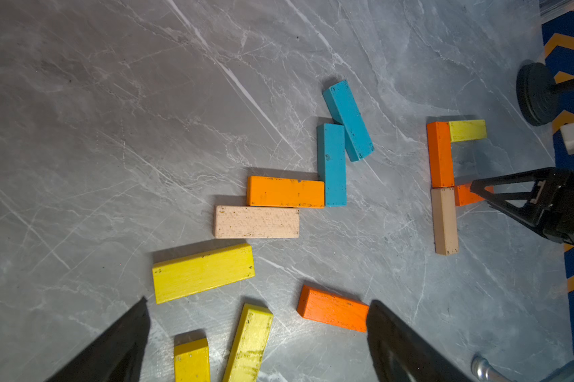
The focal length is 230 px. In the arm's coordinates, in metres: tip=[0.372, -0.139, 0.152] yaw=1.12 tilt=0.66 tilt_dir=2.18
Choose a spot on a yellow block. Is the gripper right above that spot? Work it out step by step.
Yellow block: pixel (185, 276)
Spot straight below the gripper: (214, 257)
Gap right in the image ≈ -0.025 m
Gap up in the image ≈ -0.014 m
Image right, in the arm's axes = (cos(yaw), sin(yaw)) = (cos(1.12), sin(1.12)) = (0.436, 0.900)
Image up, in the arm's axes = (-sin(yaw), cos(yaw)) = (-0.900, 0.436)
Move = gap right × image right + gap up × image up = -0.025 × (0.436, 0.900) + (-0.014) × (-0.900, 0.436) = (0.002, -0.029) m
Target = tip + move = (0.372, -0.139) + (0.002, -0.029) = (0.374, -0.168) m
Distance to move = √(0.002² + (-0.029)²) = 0.029 m
Lined up (within 0.02 m)? 0.029 ≥ 0.02, so no
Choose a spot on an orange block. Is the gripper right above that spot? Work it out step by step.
Orange block: pixel (324, 307)
Spot straight below the gripper: (214, 257)
Gap right in the image ≈ 0.119 m
Gap up in the image ≈ -0.059 m
Image right, in the arm's axes = (cos(yaw), sin(yaw)) = (cos(1.12), sin(1.12)) = (0.436, 0.900)
Image up, in the arm's axes = (-sin(yaw), cos(yaw)) = (-0.900, 0.436)
Move = gap right × image right + gap up × image up = 0.119 × (0.436, 0.900) + (-0.059) × (-0.900, 0.436) = (0.105, 0.081) m
Target = tip + move = (0.372, -0.139) + (0.105, 0.081) = (0.477, -0.058) m
Distance to move = √(0.105² + 0.081²) = 0.133 m
Lined up (within 0.02 m)? 0.133 ≥ 0.02, so no
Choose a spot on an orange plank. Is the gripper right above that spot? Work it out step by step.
Orange plank: pixel (440, 157)
Spot straight below the gripper: (214, 257)
Gap right in the image ≈ 0.319 m
Gap up in the image ≈ 0.107 m
Image right, in the arm's axes = (cos(yaw), sin(yaw)) = (cos(1.12), sin(1.12)) = (0.436, 0.900)
Image up, in the arm's axes = (-sin(yaw), cos(yaw)) = (-0.900, 0.436)
Move = gap right × image right + gap up × image up = 0.319 × (0.436, 0.900) + 0.107 × (-0.900, 0.436) = (0.043, 0.334) m
Target = tip + move = (0.372, -0.139) + (0.043, 0.334) = (0.415, 0.195) m
Distance to move = √(0.043² + 0.334²) = 0.337 m
Lined up (within 0.02 m)? 0.337 ≥ 0.02, so no
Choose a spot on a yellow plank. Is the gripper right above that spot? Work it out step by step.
Yellow plank: pixel (190, 354)
Spot straight below the gripper: (214, 257)
Gap right in the image ≈ -0.019 m
Gap up in the image ≈ -0.077 m
Image right, in the arm's axes = (cos(yaw), sin(yaw)) = (cos(1.12), sin(1.12)) = (0.436, 0.900)
Image up, in the arm's axes = (-sin(yaw), cos(yaw)) = (-0.900, 0.436)
Move = gap right × image right + gap up × image up = -0.019 × (0.436, 0.900) + (-0.077) × (-0.900, 0.436) = (0.061, -0.051) m
Target = tip + move = (0.372, -0.139) + (0.061, -0.051) = (0.433, -0.190) m
Distance to move = √(0.061² + (-0.051)²) = 0.080 m
Lined up (within 0.02 m)? 0.080 ≥ 0.02, so no
